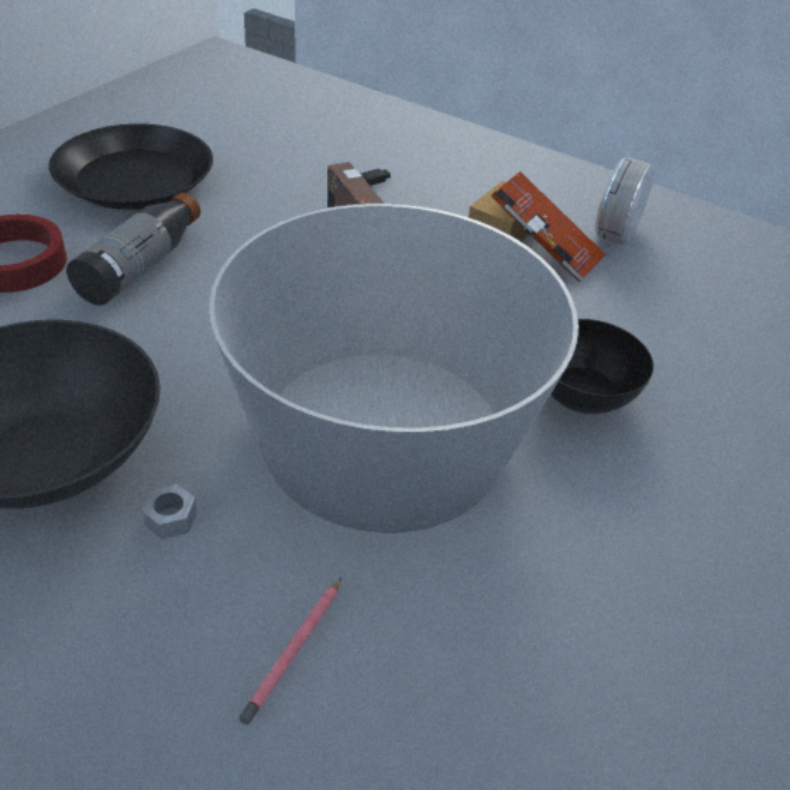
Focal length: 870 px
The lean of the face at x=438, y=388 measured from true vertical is 90°.
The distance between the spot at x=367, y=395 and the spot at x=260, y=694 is 27cm.
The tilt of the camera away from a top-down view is 47°.
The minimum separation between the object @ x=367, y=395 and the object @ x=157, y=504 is 6cm.
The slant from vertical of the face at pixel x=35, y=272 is 1°.
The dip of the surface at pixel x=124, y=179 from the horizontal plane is 0°.
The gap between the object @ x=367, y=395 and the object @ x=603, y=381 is 2cm.
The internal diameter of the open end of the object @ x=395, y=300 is 25cm.
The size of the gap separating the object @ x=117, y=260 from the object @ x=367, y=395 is 17cm.
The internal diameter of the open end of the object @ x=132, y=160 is 16cm.
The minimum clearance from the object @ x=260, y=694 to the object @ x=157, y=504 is 11cm.
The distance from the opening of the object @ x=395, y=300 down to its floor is 13cm.
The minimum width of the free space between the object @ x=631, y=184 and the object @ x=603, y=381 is 17cm.
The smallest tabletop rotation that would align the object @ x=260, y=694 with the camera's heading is 24°.
